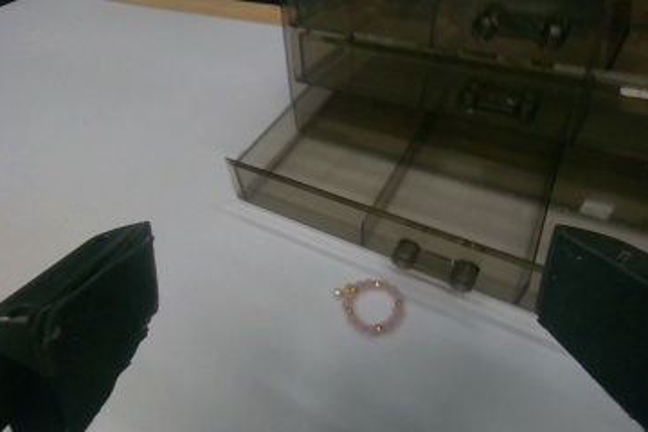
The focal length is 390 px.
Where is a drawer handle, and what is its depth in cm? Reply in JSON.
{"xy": [495, 22], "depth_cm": 16.1}
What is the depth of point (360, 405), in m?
0.147
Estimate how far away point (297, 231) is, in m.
0.207
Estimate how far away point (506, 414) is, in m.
0.140
